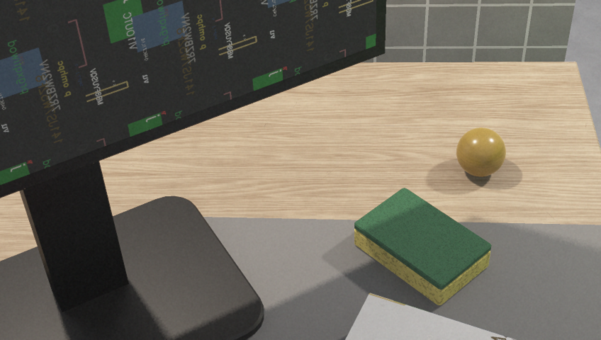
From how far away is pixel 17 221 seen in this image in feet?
2.721

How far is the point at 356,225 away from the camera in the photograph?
2.540ft

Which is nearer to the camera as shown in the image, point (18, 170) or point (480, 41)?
point (18, 170)

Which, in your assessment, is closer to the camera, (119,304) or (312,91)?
(119,304)

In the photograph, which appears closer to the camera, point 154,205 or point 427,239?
point 427,239

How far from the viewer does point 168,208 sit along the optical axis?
818 mm

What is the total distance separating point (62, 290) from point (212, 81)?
20.2cm

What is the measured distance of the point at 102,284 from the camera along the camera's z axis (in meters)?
0.743

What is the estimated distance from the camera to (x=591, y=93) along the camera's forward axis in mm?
2393

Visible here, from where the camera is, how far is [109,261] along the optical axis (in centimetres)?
73.2

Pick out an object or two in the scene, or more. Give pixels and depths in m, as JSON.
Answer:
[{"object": "ball", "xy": [480, 151], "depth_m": 0.820}]

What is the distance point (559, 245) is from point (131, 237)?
0.351 m

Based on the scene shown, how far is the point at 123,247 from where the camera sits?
0.786 metres

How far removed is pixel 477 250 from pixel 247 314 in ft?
0.606

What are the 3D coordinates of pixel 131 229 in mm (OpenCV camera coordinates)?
(-141, 50, 801)

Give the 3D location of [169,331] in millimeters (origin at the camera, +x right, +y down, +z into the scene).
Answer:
(-99, 121, 722)

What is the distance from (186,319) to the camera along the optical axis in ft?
2.391

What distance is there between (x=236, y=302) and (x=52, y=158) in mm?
190
